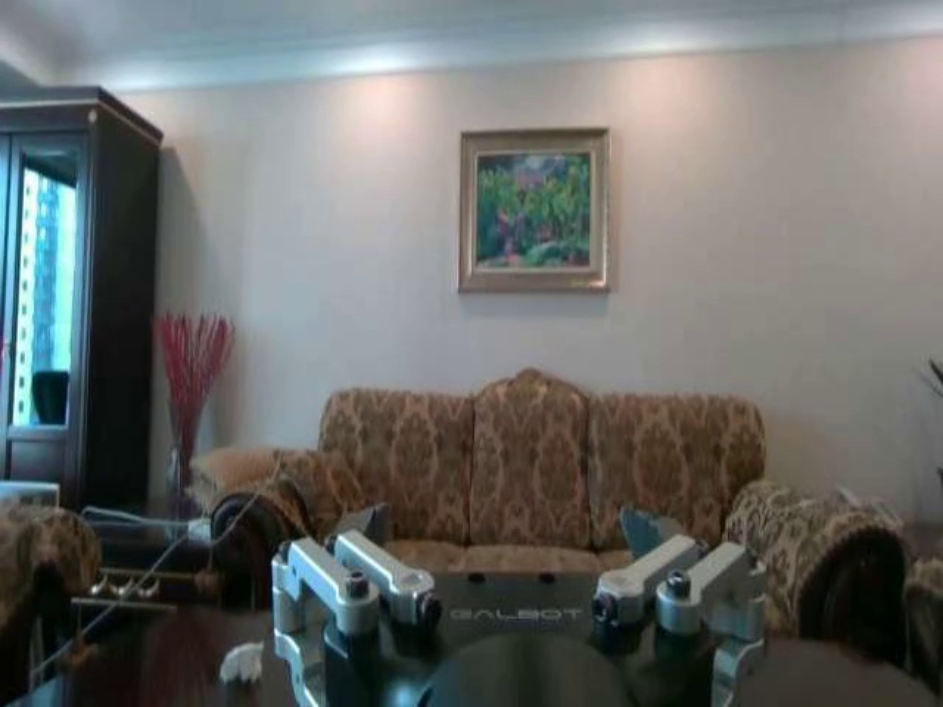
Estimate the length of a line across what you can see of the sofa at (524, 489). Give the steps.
Physical size ≈ 254.2 cm
Endpoints: (228, 450), (899, 539)
Size in the image = √((899 − 228)² + (539 − 450)²) = 677 px
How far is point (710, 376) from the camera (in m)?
2.324
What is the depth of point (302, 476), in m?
1.802
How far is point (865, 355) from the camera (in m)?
2.250
